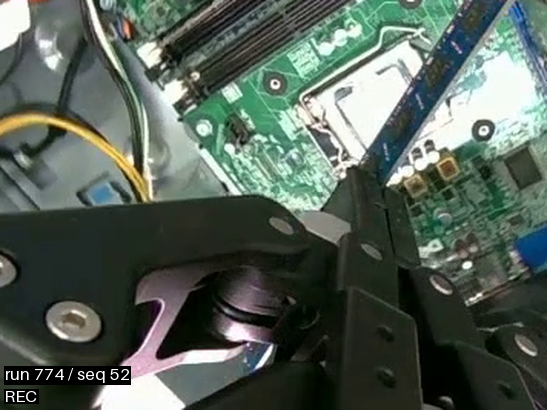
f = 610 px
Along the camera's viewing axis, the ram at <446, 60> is 6.9 inches out.
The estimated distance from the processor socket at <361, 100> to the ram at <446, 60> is 4.8 inches.
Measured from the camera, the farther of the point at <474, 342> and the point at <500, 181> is the point at <500, 181>.
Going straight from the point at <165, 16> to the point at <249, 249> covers 8.5 inches.
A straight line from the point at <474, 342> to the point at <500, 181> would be 8.7 inches long.
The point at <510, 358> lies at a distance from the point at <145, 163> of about 9.4 inches.
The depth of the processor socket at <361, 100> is 11.7 inches.
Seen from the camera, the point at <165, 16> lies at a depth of 11.6 inches.
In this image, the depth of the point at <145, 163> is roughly 12.5 inches.
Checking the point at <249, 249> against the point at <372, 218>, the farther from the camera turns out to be the point at <372, 218>.
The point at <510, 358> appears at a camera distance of 4.4 inches.
